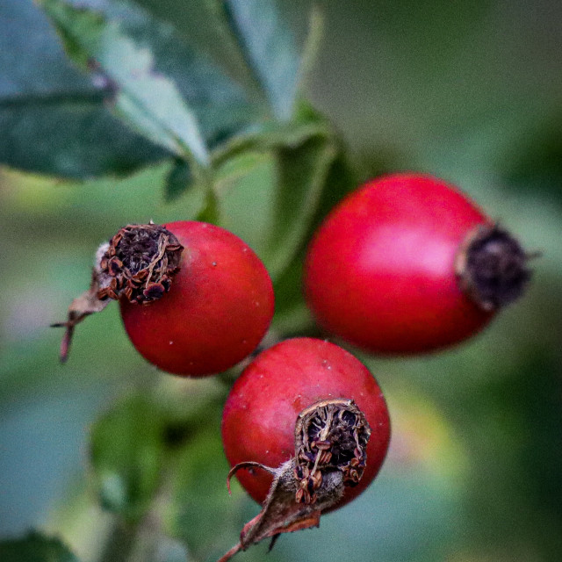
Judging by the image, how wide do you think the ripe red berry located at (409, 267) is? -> ~0.013 m
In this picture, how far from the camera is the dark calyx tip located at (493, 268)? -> ~0.087 m
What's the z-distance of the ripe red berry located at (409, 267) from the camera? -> ~0.085 m
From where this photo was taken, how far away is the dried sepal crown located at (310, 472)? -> ~0.068 m
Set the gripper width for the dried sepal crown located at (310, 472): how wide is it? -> ~0.006 m
